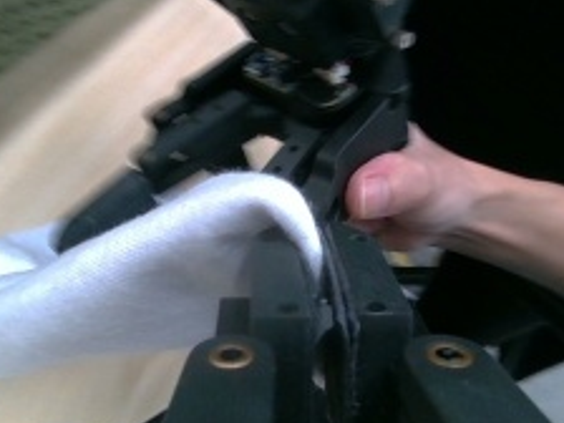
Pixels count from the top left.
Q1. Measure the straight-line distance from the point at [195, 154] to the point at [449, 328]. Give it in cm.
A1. 32 centimeters

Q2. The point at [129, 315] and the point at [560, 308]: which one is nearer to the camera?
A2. the point at [129, 315]

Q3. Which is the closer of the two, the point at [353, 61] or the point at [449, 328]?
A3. the point at [353, 61]

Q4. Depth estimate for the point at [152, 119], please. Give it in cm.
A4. 22 centimeters

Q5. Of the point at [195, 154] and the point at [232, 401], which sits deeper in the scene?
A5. the point at [195, 154]

